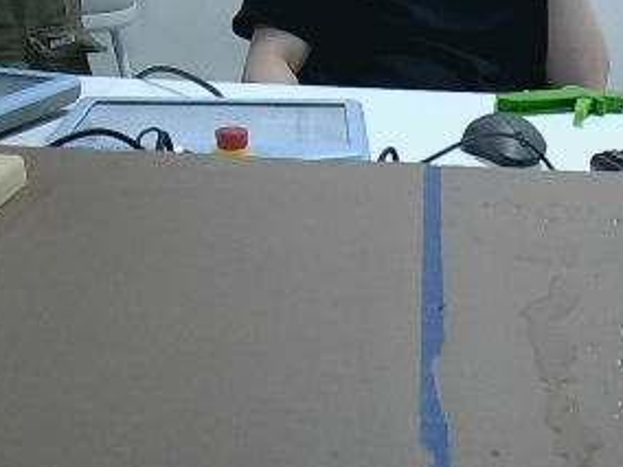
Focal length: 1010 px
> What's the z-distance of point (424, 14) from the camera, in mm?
Approx. 1639 mm.
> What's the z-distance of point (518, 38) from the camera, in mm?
Approx. 1649 mm.
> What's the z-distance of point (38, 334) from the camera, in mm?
Approx. 424 mm.
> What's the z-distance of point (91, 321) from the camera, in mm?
Approx. 436 mm.
